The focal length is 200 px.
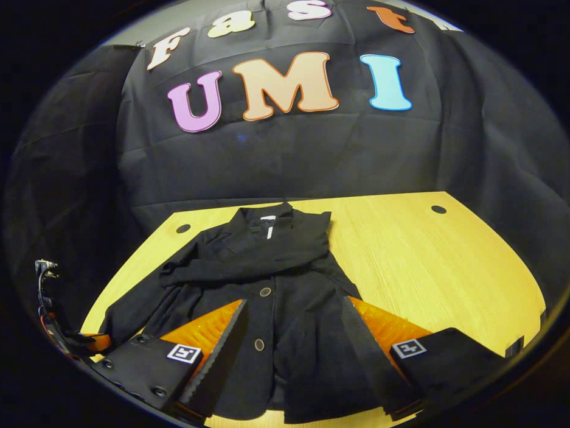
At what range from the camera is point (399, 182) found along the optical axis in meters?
0.677

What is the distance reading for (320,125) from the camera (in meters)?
0.660

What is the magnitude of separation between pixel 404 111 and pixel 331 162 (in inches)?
14.86

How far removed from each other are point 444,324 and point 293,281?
0.886 feet

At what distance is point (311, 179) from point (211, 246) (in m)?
0.485

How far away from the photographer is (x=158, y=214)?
91.2 centimetres

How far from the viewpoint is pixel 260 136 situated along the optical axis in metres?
0.722

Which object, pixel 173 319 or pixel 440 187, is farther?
pixel 440 187

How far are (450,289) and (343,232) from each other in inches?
10.99

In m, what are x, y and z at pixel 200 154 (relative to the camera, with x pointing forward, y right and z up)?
(0.775, -0.360, 0.295)

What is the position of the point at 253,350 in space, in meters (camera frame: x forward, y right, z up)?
(0.203, -0.043, -0.201)

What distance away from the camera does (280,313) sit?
10.30 inches

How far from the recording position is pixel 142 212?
0.893 metres

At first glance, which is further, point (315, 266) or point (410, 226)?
point (410, 226)

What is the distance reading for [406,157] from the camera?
625 millimetres

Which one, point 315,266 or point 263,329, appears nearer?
point 263,329

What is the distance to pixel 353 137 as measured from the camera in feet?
2.136
